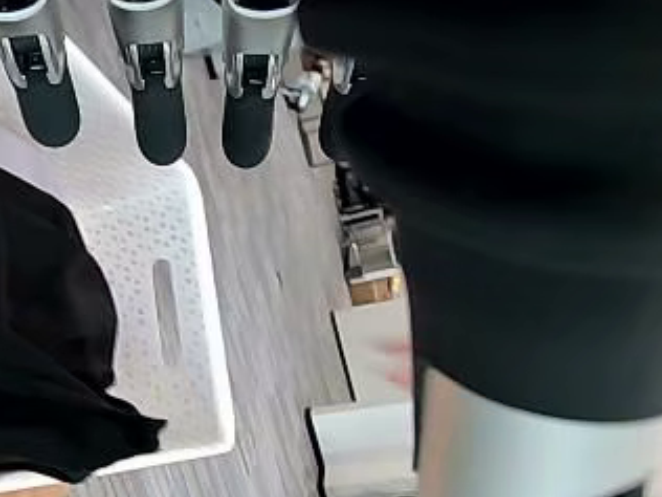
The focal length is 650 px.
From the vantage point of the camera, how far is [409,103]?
0.068 meters

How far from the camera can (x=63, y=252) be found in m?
0.390

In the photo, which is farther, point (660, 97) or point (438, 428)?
point (438, 428)

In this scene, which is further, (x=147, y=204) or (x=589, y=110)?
(x=147, y=204)

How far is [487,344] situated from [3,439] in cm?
26.1

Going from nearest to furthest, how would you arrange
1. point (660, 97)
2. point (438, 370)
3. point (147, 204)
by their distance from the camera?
point (660, 97) → point (438, 370) → point (147, 204)

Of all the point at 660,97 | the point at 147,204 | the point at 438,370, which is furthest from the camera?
the point at 147,204

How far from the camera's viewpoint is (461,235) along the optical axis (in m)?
0.069

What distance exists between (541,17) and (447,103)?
12mm

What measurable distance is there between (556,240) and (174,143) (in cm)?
14.0

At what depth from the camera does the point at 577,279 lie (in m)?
0.067

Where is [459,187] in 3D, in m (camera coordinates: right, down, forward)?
(0.012, -0.006, 0.066)

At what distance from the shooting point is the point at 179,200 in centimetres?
50.7

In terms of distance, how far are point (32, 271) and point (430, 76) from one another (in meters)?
0.350

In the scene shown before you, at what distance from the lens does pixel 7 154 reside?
1.403 ft

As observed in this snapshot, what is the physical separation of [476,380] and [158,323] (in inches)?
17.39

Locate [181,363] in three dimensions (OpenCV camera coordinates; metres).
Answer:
(-0.113, 0.087, 0.482)

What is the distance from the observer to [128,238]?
50.8cm

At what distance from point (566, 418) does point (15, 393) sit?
11.02 inches

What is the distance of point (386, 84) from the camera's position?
6.8 centimetres

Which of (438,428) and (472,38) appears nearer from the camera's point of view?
(472,38)

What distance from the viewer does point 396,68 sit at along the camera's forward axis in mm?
64

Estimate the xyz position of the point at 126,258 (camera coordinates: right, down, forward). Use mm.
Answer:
(-163, 8, 505)
